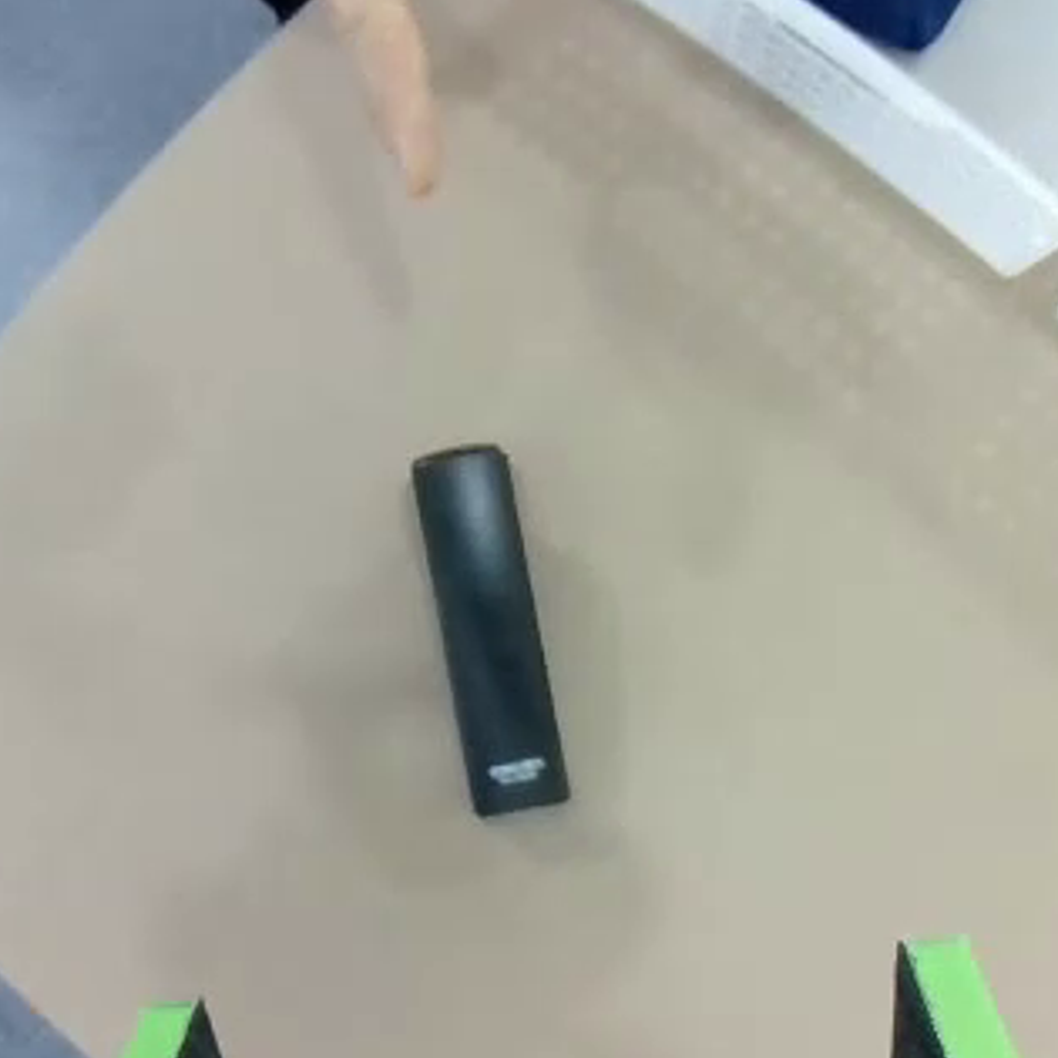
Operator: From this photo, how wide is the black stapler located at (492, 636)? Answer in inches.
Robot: 1.1
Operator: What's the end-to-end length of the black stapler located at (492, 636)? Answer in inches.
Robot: 4.4
